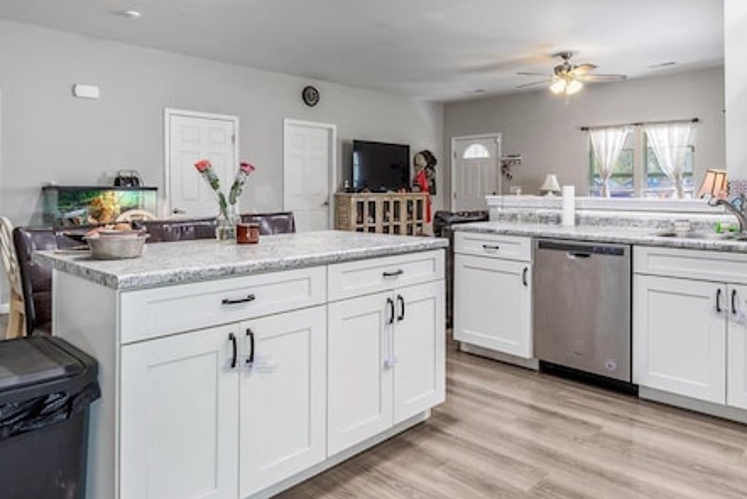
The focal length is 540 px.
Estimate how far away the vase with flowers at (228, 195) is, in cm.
254.5
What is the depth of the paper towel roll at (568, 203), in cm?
375.0
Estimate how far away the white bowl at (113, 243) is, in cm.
188.1
